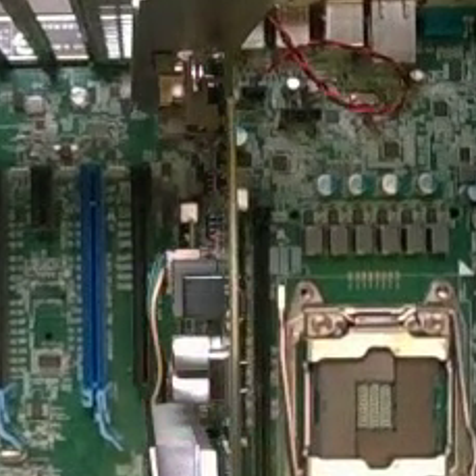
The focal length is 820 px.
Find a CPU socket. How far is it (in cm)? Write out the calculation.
Pixel: (381, 435)
Endpoints: (292, 406), (470, 406)
Span in the image = 470 − 292 = 178 px
True span ≈ 7.4 cm
Depth = focal length × true span / span in the image = 820 × 7.4 / 178 = 34.1 cm
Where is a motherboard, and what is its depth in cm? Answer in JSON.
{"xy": [21, 254], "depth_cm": 34.4}
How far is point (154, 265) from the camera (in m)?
0.340
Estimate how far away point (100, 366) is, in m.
0.336
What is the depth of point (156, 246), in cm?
34.1
